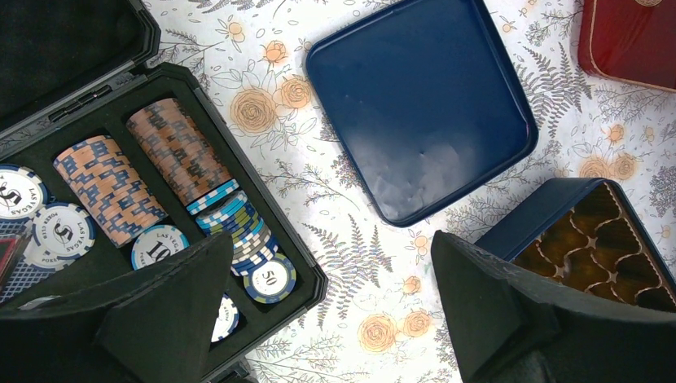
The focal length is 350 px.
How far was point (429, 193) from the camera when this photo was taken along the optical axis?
0.341 m

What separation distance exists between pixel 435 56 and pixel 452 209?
0.492 ft

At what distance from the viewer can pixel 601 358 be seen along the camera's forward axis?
0.181 feet

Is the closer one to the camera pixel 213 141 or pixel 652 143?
pixel 213 141

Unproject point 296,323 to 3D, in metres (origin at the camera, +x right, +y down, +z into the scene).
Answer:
(-0.039, 0.122, 0.321)

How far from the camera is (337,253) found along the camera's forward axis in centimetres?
32.6

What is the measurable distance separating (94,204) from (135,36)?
115 millimetres

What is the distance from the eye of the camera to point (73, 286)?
0.783 ft

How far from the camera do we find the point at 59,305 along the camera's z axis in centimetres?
6.9

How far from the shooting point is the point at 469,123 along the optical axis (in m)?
0.347

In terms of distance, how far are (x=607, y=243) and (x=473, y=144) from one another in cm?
17.0

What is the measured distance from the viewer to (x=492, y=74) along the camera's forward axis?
35.0 centimetres

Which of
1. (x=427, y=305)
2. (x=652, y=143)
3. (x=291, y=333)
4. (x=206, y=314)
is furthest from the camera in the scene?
(x=652, y=143)

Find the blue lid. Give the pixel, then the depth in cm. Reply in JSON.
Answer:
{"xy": [419, 104], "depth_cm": 33.7}

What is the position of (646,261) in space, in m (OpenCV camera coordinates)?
(0.301, 0.068, 0.335)

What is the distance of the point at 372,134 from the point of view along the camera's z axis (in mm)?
328

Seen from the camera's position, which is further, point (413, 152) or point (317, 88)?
point (413, 152)
